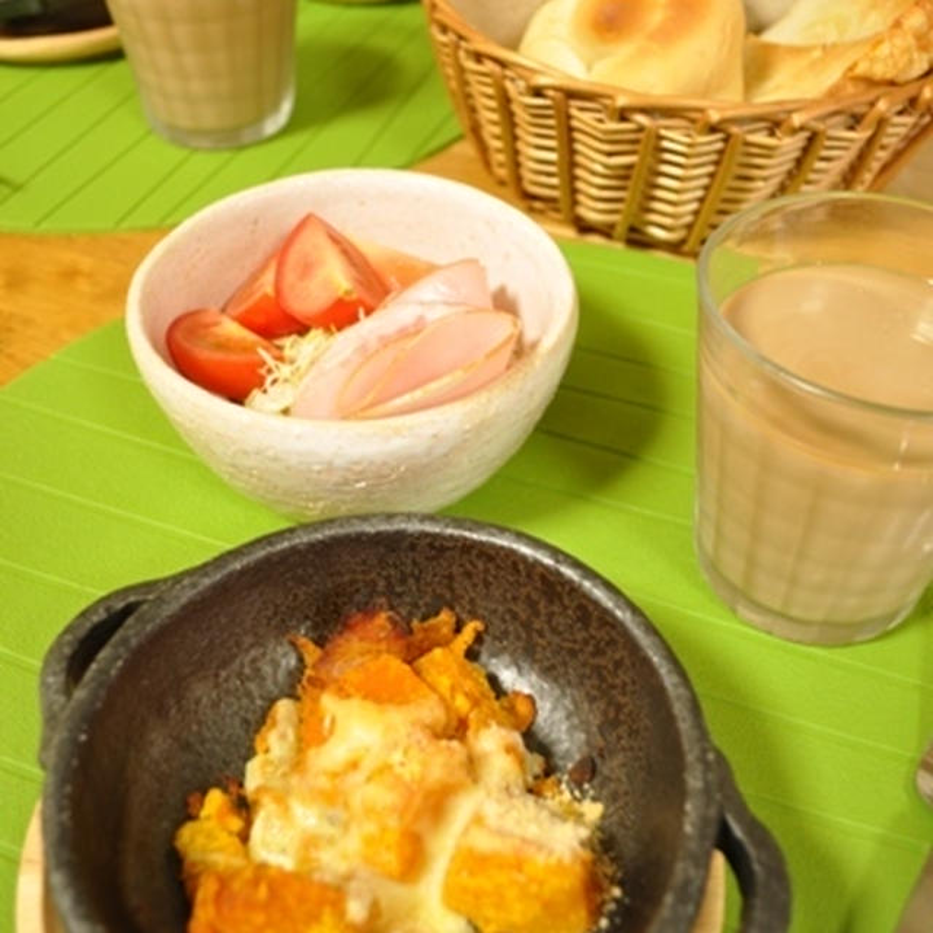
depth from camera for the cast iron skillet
around 17.8 inches
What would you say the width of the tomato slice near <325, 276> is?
around 1.2 inches
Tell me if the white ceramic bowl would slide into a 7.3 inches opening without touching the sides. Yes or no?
yes
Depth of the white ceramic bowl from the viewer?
around 18.7 inches
